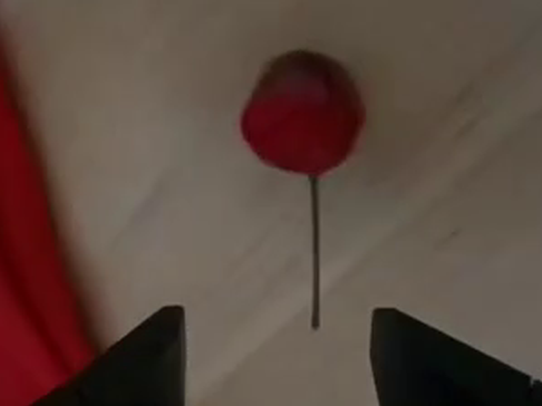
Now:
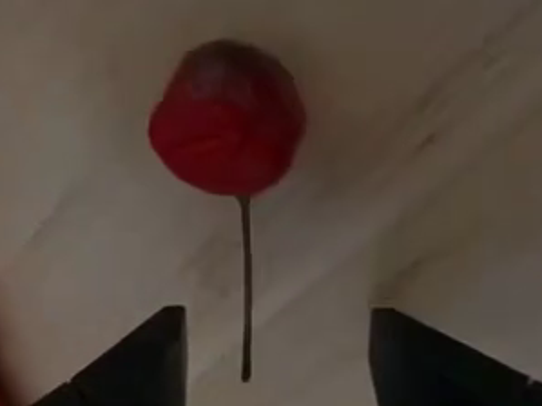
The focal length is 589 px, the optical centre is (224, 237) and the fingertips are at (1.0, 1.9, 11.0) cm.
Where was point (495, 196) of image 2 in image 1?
[521, 176]
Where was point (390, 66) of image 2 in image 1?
[433, 68]
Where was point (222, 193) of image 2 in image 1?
[296, 171]
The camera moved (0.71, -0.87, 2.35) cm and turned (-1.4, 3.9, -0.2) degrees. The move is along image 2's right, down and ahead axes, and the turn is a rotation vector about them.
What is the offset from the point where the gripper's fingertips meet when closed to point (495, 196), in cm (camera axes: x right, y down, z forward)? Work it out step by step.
Match in image 1: (521, 176)
Lens distortion: small
Without the rotation = (521, 176) rotated by (1.4, -3.9, 0.2) degrees = (473, 164)
Shift in y = 164 - 196 = -32 px
Pixels from centre = 164 - 237 = -73 px
Depth = (focal length × move down - pixels from centre × move ahead) / shift = (589 × (-0.87) - (-73) × 2.35) / (-32) = (-512.43 - (-171.55)) / (-32) = -340.88 / (-32) = 10.7 cm
Right of the camera = (x - centre x) × depth / focal length = (495 - 224) × 10.7 / 589 = 4.9 cm
Down from the camera = (y - centre y) × depth / focal length = (196 - 237) × 10.7 / 589 = -0.7 cm
From the fingertips = (right, down, depth) - fingertips = (4.9, -0.7, 10.7) - (1.0, 1.9, 11.0) = (3.9, -2.6, -0.3) cm
If I closed now, would that point be between the fingertips? no
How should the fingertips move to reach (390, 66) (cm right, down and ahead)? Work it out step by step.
Match in image 1: (433, 68)
Lens distortion: small
Without the rotation = (433, 68) rotated by (1.4, -3.9, 0.2) degrees = (391, 57)
Shift in y = 57 - 66 = -9 px, too small to triangulate
Depth by eye ≈ 9.3 cm
Right of the camera = (x - centre x) × depth / focal length = (390 - 224) × 9.3 / 589 = 2.6 cm
Down from the camera = (y - centre y) × depth / focal length = (66 - 237) × 9.3 / 589 = -2.7 cm
From the fingertips = (right, down, depth) - fingertips = (2.6, -2.7, 9.3) - (1.0, 1.9, 11.0) = (1.6, -4.6, -1.7) cm
If I closed now, would that point be between the fingertips? no
